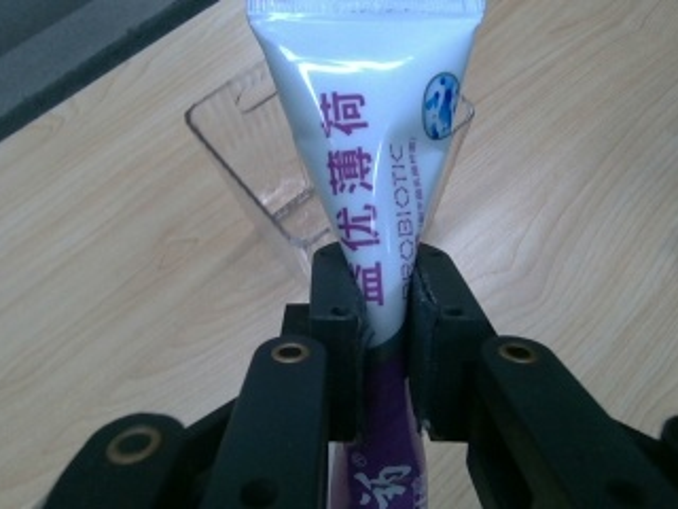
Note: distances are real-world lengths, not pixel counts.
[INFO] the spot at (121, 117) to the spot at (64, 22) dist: 127.5 cm
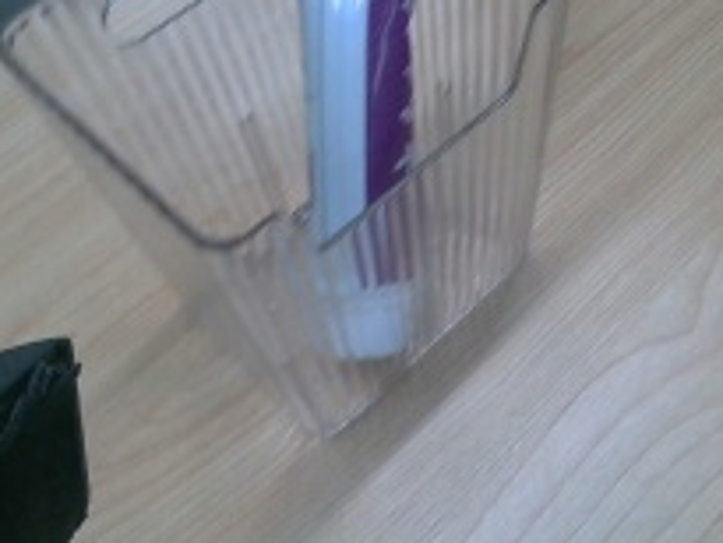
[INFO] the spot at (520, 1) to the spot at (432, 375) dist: 11.2 cm
